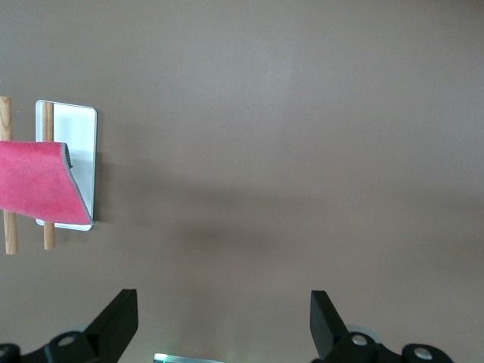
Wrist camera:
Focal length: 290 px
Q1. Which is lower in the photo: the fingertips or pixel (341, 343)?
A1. Pixel (341, 343) is lower in the photo.

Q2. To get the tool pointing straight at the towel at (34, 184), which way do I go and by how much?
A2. Jog 30.4cm left and 3.8cm up.

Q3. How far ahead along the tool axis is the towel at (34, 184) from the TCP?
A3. Approximately 27.4cm.

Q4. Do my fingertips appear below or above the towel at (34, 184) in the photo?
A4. In the photo, the fingertips are below the towel at (34, 184).

